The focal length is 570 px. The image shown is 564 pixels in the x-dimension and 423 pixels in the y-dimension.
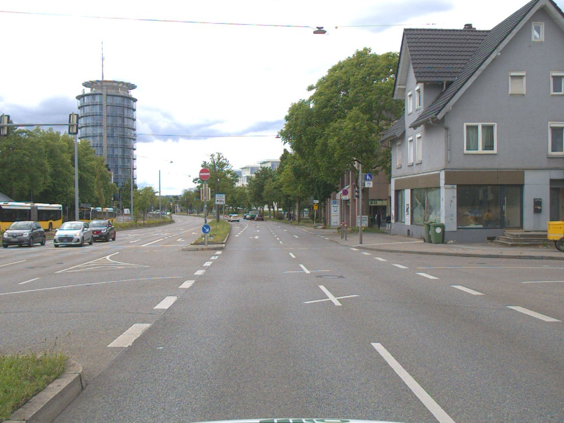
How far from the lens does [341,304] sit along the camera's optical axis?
10.1 m

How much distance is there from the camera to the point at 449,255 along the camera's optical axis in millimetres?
22716

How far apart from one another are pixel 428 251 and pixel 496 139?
883 cm

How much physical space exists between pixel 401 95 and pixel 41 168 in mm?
56343

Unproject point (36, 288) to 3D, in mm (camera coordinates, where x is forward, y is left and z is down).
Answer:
(12900, 5578, 1673)

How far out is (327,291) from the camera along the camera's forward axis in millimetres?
11903

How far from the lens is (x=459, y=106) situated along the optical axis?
29.0 metres

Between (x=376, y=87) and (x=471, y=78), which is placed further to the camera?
(x=376, y=87)

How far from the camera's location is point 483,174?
1141 inches

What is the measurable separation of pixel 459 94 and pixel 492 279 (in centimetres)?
1610

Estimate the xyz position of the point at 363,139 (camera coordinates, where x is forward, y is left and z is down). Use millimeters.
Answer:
(43179, -6151, -5208)

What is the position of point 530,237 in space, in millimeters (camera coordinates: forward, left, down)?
(27591, -11973, 1204)

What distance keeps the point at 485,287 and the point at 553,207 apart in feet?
64.3

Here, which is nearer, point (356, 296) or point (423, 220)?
point (356, 296)

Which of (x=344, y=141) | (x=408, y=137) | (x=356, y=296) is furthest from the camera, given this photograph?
(x=344, y=141)

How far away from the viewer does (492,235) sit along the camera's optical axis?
93.7 ft

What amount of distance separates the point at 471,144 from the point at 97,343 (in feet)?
85.2

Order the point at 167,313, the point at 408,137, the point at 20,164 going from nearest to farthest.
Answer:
the point at 167,313 → the point at 408,137 → the point at 20,164

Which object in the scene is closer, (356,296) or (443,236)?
(356,296)

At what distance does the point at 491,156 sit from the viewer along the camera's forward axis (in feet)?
95.2

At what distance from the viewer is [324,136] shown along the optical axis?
4580cm

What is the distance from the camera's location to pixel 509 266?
60.0 feet

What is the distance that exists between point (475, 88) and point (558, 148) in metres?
5.66
